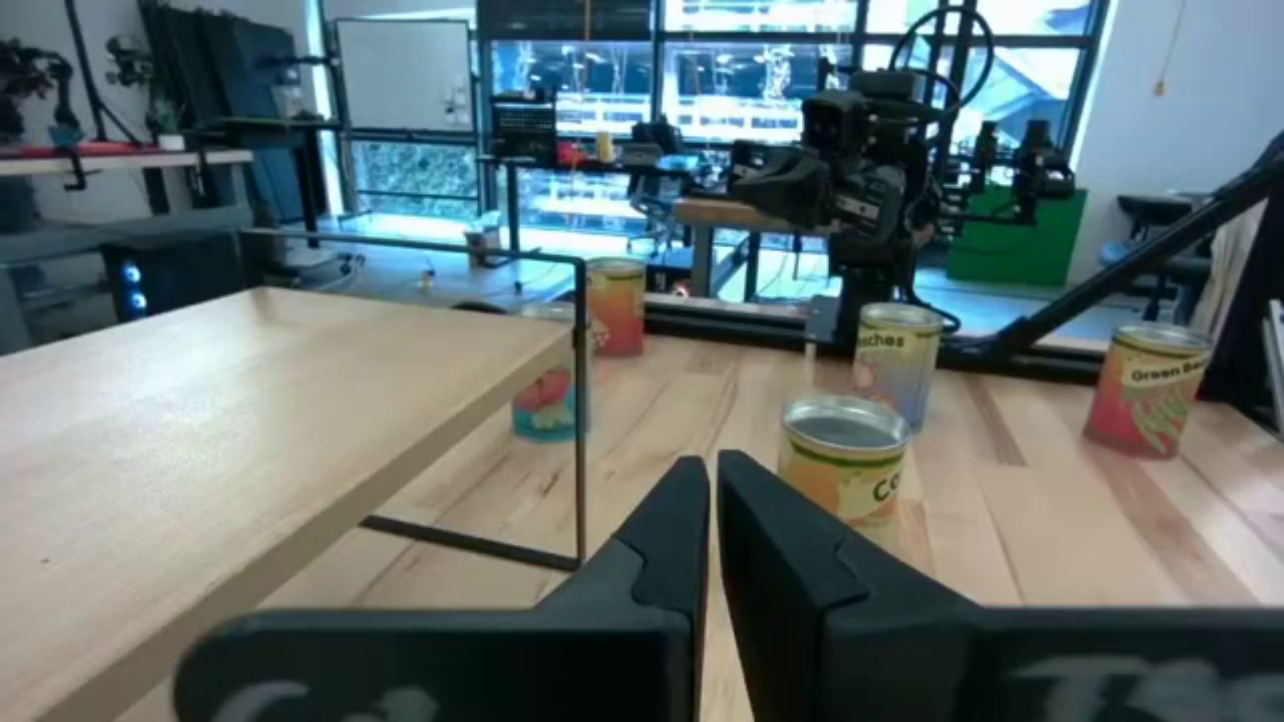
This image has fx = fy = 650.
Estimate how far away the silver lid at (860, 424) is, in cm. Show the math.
True span ~ 6.7 cm
Endpoints: (785, 424), (907, 424)
Apparent span = 907 - 785 = 122 px
Depth = focal length * true span / apparent span = 650 * 6.7 / 122 = 35.7 cm
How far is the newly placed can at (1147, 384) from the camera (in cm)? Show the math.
True span ~ 10.5 cm
Endpoints: (1125, 449), (1168, 326)
Apparent span = sqrt((1168 - 1125)**2 + (449 - 326)**2) = 130 px
Depth = focal length * true span / apparent span = 650 * 10.5 / 130 = 52.5 cm
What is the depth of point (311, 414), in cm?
21.7
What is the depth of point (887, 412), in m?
0.358
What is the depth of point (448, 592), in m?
0.354
